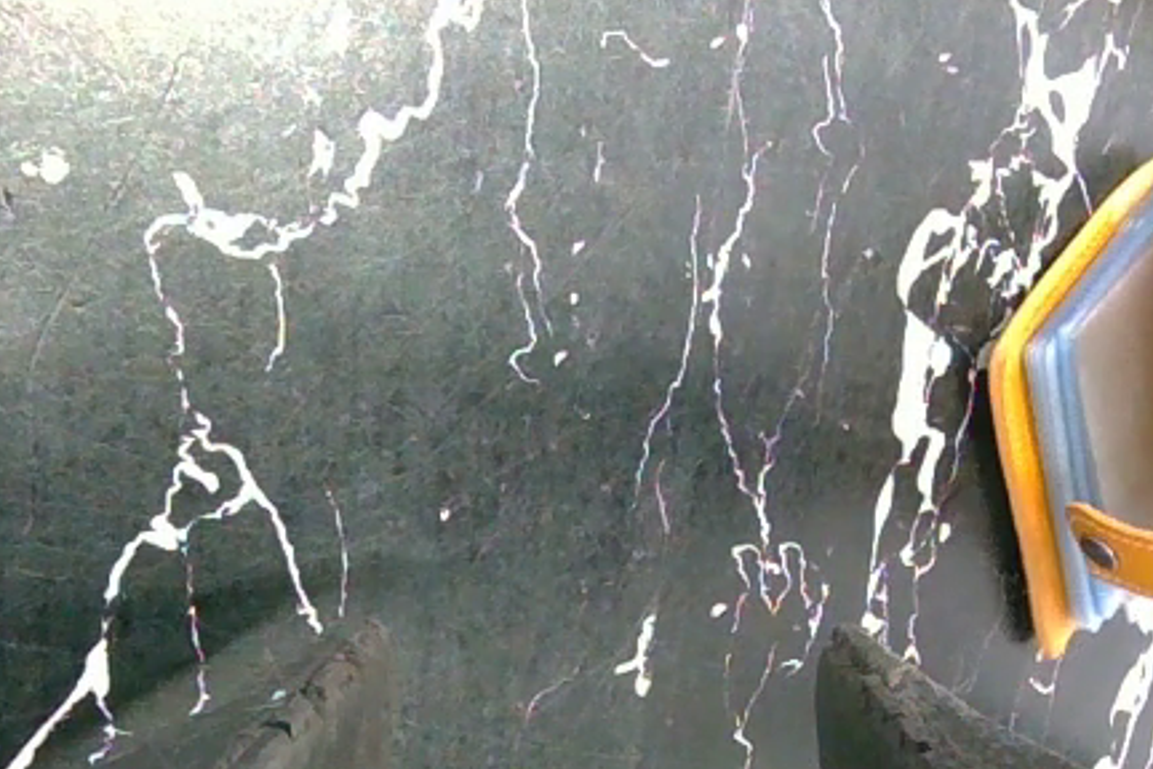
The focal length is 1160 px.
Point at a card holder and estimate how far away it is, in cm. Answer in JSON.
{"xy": [1122, 433], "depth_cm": 27.6}
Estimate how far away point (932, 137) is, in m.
0.220
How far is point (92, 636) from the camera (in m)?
0.142
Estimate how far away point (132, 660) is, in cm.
14.6
